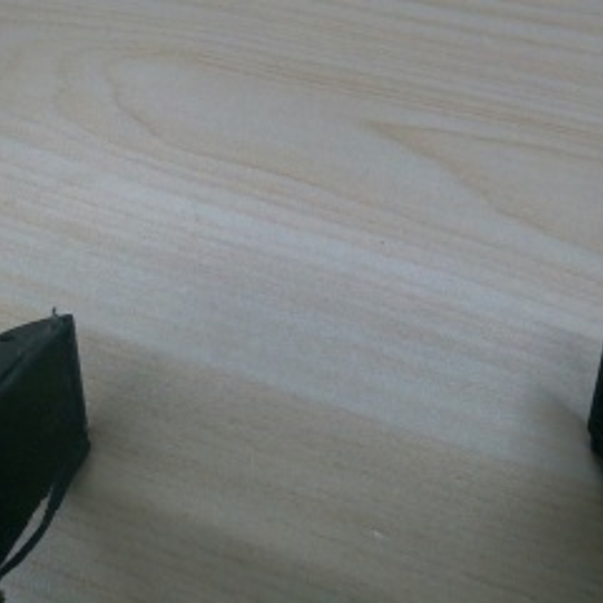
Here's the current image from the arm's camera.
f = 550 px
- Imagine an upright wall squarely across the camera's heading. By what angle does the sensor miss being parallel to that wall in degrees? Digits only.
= 63
